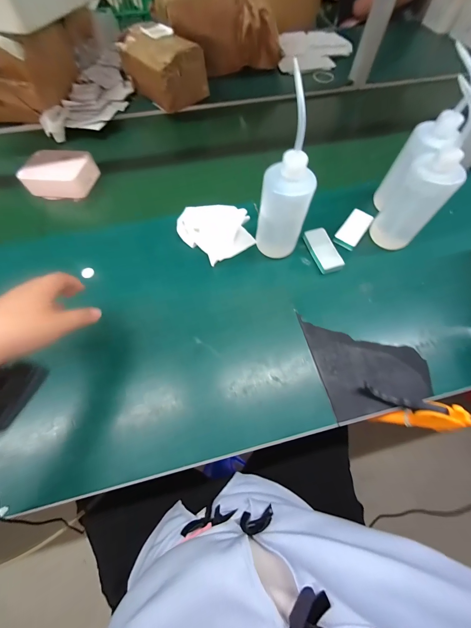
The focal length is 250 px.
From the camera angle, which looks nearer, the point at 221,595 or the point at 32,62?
the point at 221,595

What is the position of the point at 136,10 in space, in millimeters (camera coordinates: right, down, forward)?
(-413, -1258, 1040)

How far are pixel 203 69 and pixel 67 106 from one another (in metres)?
0.368

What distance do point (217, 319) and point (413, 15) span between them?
1712mm

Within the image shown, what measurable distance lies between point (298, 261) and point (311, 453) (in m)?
0.448

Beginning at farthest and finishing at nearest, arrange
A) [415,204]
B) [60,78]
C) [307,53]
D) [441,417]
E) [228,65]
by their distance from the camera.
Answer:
[307,53], [228,65], [60,78], [415,204], [441,417]

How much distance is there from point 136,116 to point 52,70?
222 mm

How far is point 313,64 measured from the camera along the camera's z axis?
32.64 inches

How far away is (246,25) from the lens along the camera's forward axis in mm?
677

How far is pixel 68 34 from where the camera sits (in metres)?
0.672

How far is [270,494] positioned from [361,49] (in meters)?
1.109

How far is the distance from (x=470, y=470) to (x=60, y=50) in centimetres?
153.9

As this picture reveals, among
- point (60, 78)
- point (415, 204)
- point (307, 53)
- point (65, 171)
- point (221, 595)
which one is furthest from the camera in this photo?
point (307, 53)

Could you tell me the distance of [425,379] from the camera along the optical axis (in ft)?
1.231

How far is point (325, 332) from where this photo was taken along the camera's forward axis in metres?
0.410

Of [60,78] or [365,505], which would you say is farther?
[365,505]

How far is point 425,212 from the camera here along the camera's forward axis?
0.406 metres

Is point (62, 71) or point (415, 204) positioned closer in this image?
point (415, 204)

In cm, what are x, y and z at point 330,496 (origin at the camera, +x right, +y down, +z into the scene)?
(23.1, 44.4, 60.9)

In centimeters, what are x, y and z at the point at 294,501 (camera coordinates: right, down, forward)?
(9.3, 29.4, 39.3)

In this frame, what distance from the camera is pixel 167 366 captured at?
48.3cm

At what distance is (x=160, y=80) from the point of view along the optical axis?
0.609m

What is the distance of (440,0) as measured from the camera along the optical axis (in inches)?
35.06
